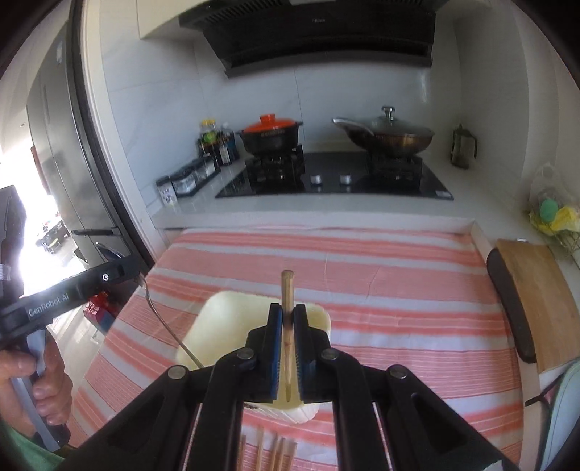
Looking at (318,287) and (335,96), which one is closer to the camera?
(318,287)

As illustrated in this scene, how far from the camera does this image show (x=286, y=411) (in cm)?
16.3

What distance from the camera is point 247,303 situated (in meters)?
0.287

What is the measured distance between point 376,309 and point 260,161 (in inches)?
25.85

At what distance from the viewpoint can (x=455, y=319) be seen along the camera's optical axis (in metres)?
0.305

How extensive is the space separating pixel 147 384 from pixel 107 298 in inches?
60.67

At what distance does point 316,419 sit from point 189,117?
3.807 feet

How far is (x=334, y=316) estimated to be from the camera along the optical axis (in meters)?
0.373

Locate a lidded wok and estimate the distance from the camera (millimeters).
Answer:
(388, 132), 527 millimeters

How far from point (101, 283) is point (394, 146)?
716 millimetres

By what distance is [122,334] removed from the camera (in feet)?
1.265

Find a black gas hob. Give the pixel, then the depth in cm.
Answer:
(334, 178), 68.1 cm

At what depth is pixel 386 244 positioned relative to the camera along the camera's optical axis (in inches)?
19.34

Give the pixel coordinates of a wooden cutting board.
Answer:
(536, 300)

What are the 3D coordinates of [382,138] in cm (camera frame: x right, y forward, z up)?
(27.8, 54.1, 32.4)

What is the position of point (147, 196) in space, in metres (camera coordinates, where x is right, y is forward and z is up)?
(-0.509, 0.689, 0.197)

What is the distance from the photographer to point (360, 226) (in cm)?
54.1

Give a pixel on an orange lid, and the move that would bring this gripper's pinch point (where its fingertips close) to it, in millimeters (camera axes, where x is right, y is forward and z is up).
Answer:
(268, 125), offset (-63, 555, 471)

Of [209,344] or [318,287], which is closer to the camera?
[209,344]

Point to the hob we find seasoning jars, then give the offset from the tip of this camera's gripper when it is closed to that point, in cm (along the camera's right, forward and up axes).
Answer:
[189,179], offset (-37.4, 63.8, 31.1)

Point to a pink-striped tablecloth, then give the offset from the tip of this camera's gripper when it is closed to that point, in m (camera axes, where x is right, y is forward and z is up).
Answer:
[381, 290], offset (0.181, 0.267, -0.039)

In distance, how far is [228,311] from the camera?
0.962 ft

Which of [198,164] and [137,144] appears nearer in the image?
[137,144]
